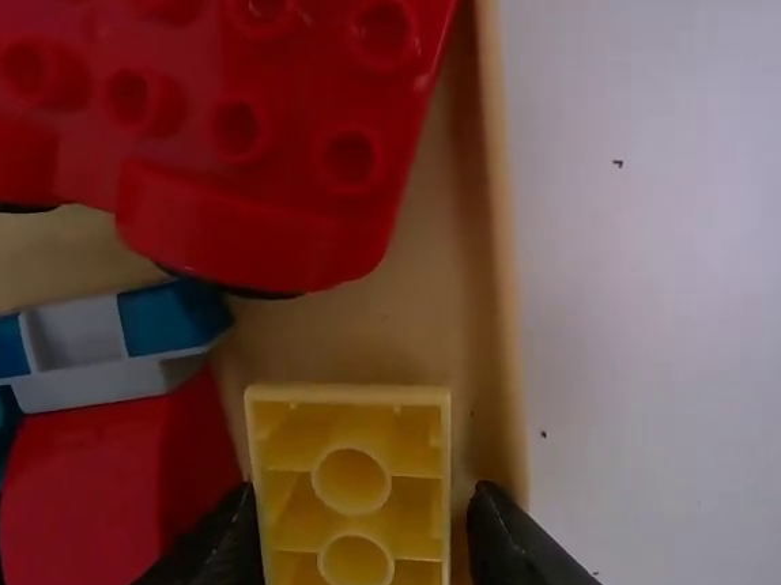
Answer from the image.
> For an observer opposite the camera and looking at it, does the red block at (83, 494) appear to the right of the yellow block at (419, 499)?
yes
> If x were measured leftward from the right edge, which of the red block at (83, 494) and the image centre would have the higher x, the centre or the object?
the object
